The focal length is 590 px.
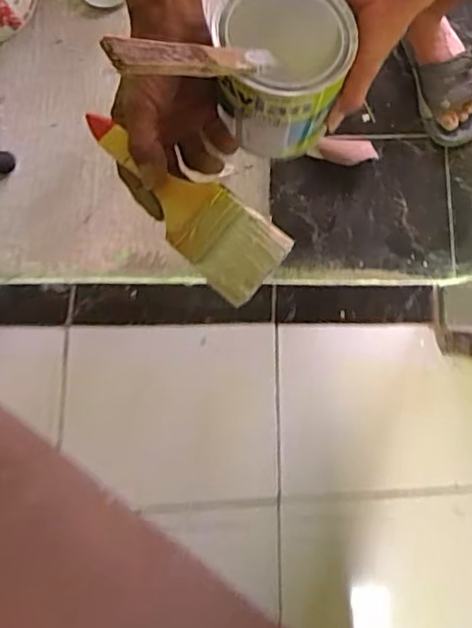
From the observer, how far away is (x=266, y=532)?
0.923 meters

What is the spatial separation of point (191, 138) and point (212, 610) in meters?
0.700

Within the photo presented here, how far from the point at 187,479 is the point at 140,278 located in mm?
297

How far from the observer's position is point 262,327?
922 millimetres

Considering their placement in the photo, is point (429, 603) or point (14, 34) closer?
point (429, 603)

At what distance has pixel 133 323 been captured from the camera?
952 mm

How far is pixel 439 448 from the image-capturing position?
881 millimetres

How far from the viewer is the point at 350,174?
0.932m

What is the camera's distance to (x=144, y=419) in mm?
941

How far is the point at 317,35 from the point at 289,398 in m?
0.597

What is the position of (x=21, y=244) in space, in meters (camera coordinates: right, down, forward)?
(-0.321, -0.123, 0.992)

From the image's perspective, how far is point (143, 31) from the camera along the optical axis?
40.6 centimetres

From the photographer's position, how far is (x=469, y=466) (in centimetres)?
87.3

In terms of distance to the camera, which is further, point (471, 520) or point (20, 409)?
point (20, 409)

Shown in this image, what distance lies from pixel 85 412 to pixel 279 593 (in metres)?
0.371

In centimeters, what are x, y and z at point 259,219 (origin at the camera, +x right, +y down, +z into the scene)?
(1.8, -6.9, 41.7)

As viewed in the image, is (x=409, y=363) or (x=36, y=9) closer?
(x=409, y=363)

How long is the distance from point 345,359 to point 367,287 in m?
0.113

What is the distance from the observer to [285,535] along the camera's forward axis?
3.013 ft

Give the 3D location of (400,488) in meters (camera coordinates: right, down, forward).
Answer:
(0.243, 0.240, 0.889)

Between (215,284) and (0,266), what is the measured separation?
0.651m
